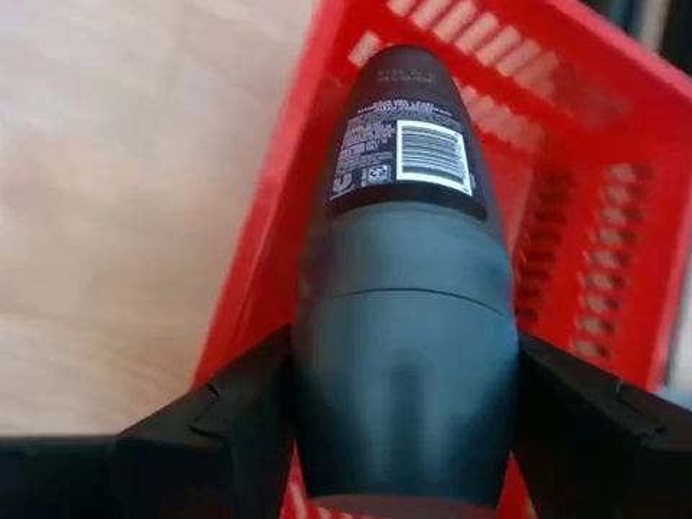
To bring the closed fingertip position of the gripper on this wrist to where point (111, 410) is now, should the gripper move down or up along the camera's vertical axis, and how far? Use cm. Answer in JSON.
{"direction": "down", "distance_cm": 2.1}

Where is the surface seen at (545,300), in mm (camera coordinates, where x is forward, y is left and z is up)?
(171, -73, -15)

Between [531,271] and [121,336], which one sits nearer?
[121,336]

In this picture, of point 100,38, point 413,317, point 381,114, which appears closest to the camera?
point 413,317

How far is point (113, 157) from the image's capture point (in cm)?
12.8

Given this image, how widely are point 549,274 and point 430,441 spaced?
11.8cm

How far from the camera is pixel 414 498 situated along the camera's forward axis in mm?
73

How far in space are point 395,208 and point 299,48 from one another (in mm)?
87

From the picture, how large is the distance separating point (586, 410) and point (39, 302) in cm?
12.6

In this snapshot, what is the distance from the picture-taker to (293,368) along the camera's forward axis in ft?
0.289

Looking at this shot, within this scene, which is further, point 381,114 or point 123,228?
point 123,228

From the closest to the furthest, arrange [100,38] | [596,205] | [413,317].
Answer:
[413,317] → [100,38] → [596,205]

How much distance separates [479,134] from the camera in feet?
0.566

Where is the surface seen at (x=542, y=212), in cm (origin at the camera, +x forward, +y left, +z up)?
(18.3, -7.6, 1.8)

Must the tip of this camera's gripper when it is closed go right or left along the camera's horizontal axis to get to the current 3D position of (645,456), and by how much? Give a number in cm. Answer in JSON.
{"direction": "right", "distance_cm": 2.5}

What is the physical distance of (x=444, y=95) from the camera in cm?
11.3

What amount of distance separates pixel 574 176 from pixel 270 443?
5.98 inches

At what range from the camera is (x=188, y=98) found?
0.136 metres

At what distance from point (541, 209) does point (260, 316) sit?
0.115 meters

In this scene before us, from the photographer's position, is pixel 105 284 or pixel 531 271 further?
pixel 531 271

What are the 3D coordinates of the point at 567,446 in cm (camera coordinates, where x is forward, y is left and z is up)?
(7.3, -3.5, -2.9)

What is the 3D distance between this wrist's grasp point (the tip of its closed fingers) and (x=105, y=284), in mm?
79

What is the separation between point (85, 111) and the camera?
125 millimetres

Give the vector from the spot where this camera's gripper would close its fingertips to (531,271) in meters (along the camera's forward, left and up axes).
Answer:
(0.071, -0.059, 0.015)

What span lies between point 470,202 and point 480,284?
18 mm

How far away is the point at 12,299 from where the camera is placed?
4.68 inches

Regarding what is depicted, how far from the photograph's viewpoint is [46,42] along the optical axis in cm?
12.2
